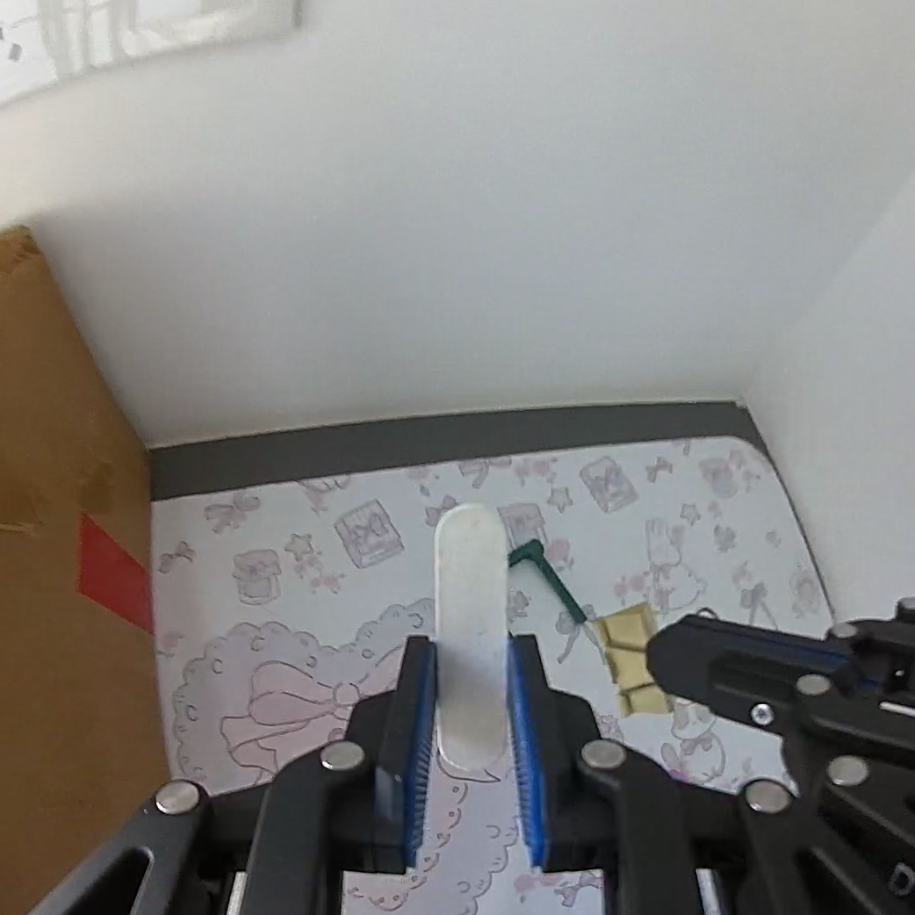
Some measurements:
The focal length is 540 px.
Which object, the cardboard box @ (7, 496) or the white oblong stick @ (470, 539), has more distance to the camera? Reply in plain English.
Of the cardboard box @ (7, 496) and the white oblong stick @ (470, 539), the more remote from the camera is the cardboard box.
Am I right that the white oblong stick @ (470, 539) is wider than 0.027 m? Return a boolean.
False
